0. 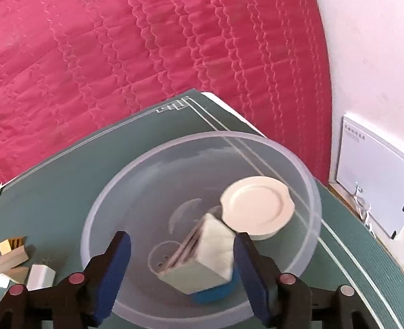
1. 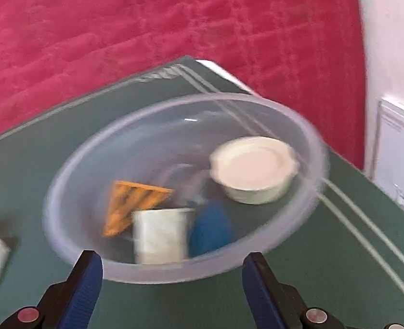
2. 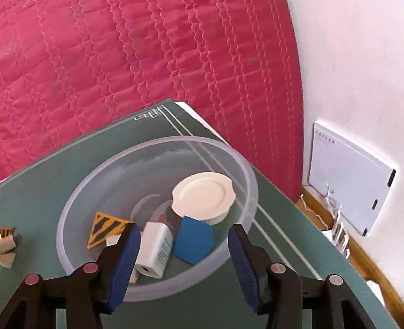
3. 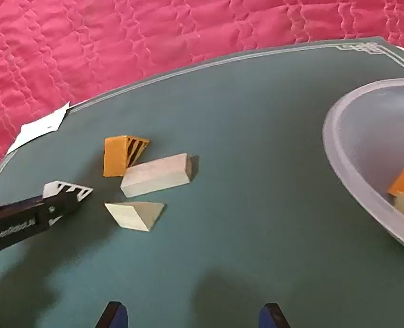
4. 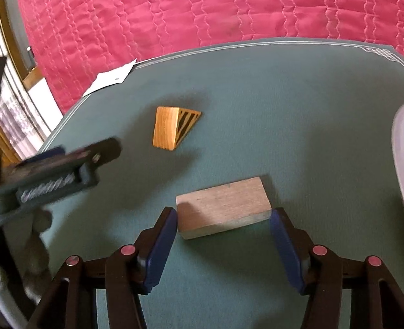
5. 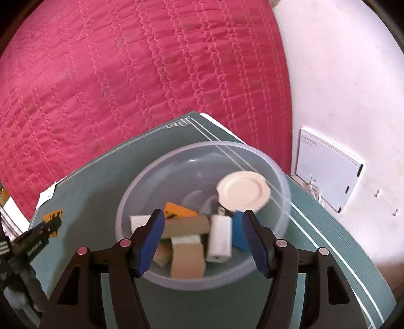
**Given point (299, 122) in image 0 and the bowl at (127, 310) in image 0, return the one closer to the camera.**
bowl at (127, 310) in image 0

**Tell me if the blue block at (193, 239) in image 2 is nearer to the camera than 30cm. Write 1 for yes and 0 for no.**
1

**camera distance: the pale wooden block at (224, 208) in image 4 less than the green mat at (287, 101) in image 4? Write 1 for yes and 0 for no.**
1

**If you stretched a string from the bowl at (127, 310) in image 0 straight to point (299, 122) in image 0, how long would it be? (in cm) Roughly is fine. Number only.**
74

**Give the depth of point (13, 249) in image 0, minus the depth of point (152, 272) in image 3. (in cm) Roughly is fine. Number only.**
4

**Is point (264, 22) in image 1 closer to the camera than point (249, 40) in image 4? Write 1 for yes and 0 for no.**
0

